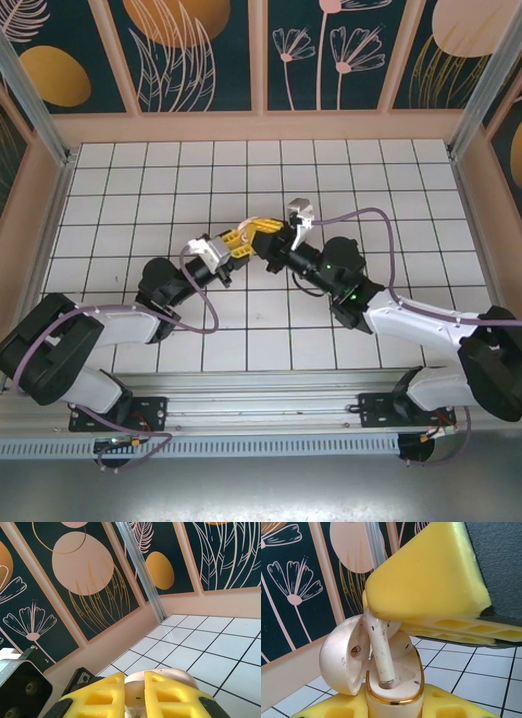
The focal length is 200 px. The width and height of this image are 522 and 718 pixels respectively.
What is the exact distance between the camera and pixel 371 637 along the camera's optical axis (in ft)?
0.233

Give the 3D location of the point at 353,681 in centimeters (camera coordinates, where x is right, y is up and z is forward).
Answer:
(-1.4, -2.2, 7.2)

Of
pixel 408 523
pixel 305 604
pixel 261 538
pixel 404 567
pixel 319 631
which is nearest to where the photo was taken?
pixel 404 567

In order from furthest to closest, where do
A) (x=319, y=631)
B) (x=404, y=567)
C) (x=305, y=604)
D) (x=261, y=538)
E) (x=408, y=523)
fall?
1. (x=408, y=523)
2. (x=319, y=631)
3. (x=305, y=604)
4. (x=261, y=538)
5. (x=404, y=567)

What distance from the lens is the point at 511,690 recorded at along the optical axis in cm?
40.5

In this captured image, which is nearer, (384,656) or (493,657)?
(384,656)

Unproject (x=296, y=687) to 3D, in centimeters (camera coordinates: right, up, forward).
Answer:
(-27.1, -19.1, 56.3)

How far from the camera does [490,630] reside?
0.229ft

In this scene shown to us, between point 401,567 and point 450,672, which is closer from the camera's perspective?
point 401,567

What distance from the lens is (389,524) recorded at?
2.529ft

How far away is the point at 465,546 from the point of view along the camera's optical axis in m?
0.057

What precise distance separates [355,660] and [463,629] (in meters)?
0.043

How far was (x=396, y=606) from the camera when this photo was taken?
0.065 metres

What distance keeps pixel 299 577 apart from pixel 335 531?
218 mm

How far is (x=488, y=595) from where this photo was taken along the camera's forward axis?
2.16 inches

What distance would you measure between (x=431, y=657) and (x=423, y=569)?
563 mm

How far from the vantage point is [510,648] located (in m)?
0.561

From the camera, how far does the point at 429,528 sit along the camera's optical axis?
0.202 feet

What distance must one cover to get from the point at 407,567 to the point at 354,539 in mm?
753

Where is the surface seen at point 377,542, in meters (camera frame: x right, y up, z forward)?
(-0.057, 0.311, 0.805)

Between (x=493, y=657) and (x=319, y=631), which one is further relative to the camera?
(x=319, y=631)

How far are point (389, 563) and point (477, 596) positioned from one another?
30mm
